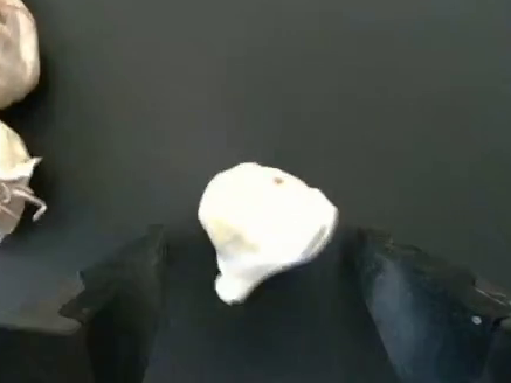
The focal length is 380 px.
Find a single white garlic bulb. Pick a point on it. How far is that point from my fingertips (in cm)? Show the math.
Where the fingertips would meet: pixel (264, 243), depth ≈ 11.0 cm
Single white garlic bulb: pixel (263, 237), depth ≈ 9.2 cm
Ahead = object depth − fingertip depth = 9.2 − 11.0 = -1.8 cm
Right of the fingertips ≈ -0.2 cm
Down from the fingertips ≈ -0.4 cm
Total distance = √(ahead² + right² + down²) = √((-1.8)² + (-0.2)² + (-0.4)²) = 1.9 cm
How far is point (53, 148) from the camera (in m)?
0.122
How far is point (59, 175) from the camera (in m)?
0.120
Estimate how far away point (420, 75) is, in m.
0.130
